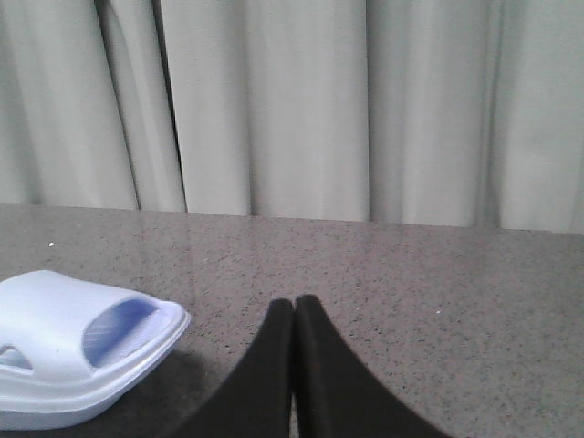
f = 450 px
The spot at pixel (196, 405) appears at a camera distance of 31.7 cm.
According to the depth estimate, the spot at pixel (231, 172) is 62.0 cm from the camera.
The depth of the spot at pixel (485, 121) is 56.9 cm.
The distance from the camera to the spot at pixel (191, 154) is 61.8 cm.
